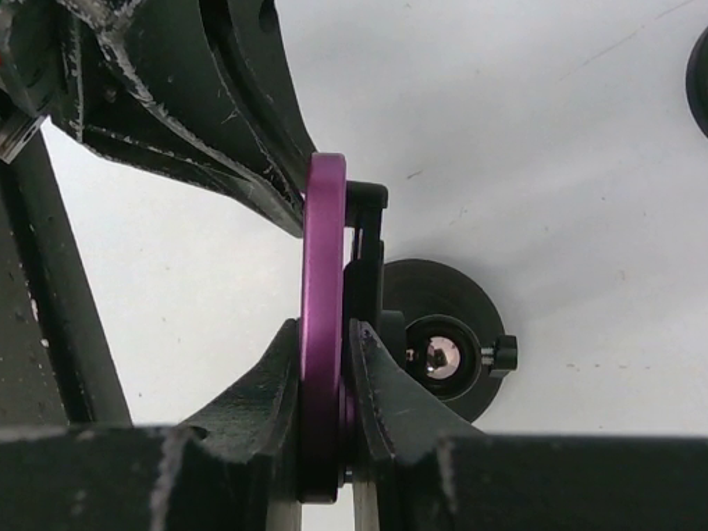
Depth of the spot at (523, 330) from the viewer? Answer: 34.9 cm
What's the camera's distance to the spot at (370, 455)? Answer: 6.7 cm
How do the spot at (359, 303) and the spot at (456, 200) compare, which is closer to the camera? Answer: The spot at (359, 303)
The spot at (579, 206) and the spot at (95, 142): distance? Answer: 29.4 cm
If I'm looking through this camera, how far away is the spot at (296, 452)? Answer: 9.6 cm
How far away from the viewer does the spot at (95, 142) sit? Answer: 15.9 cm
Between the spot at (523, 330) and the spot at (296, 452), how far is it? Answer: 27.9 cm
